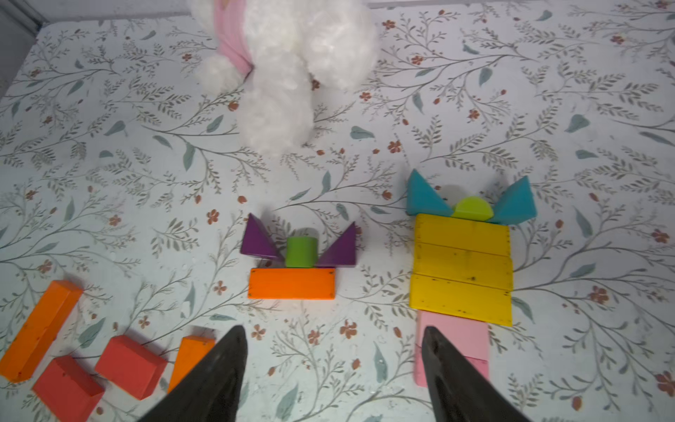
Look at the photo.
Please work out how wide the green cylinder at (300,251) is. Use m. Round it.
0.03m
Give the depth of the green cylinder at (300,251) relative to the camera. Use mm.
249mm
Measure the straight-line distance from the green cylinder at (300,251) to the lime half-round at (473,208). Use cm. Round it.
18cm
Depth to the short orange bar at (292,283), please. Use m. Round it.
0.24m
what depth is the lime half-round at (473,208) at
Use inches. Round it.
9in
